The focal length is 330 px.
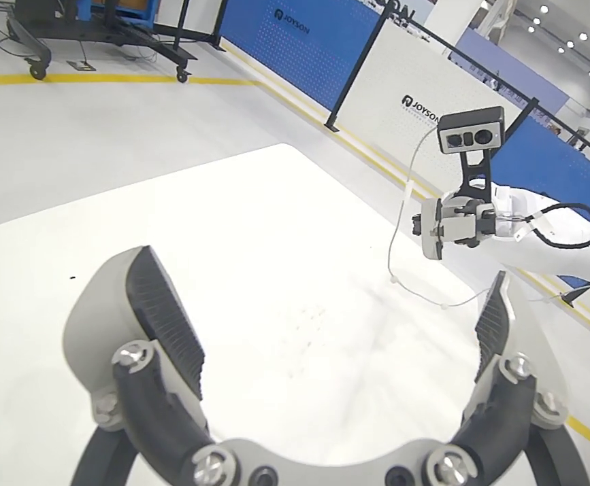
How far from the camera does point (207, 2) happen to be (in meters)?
3.17

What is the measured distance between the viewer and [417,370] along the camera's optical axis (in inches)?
17.73

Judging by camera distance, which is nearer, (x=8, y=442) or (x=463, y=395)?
(x=8, y=442)

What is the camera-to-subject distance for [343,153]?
118.07 inches

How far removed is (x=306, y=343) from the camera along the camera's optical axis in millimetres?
396

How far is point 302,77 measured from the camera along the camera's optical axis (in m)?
3.25

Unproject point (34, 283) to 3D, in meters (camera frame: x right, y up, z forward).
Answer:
(-0.237, -0.037, 0.315)

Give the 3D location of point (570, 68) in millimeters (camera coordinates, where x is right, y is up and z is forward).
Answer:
(5043, 3269, 5290)

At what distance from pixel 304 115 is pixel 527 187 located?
218.7 cm

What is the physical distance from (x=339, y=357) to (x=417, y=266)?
1.154ft

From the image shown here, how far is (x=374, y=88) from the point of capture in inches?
117.78

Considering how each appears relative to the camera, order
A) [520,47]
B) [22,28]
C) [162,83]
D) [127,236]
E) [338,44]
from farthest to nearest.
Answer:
[520,47], [338,44], [162,83], [22,28], [127,236]

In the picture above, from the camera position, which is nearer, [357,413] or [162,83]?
[357,413]

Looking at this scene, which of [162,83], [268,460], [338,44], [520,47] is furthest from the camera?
[520,47]

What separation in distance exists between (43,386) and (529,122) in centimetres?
325.4

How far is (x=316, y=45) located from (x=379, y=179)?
4.557ft

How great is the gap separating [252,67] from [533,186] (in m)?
3.01

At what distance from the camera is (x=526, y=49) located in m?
5.52

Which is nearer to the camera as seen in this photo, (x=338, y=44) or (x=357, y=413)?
(x=357, y=413)

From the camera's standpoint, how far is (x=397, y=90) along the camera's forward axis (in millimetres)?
2903

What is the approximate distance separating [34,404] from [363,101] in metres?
3.32

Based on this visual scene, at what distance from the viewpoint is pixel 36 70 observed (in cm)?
176.8

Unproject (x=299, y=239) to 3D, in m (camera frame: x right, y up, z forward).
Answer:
(0.007, 0.006, 0.544)
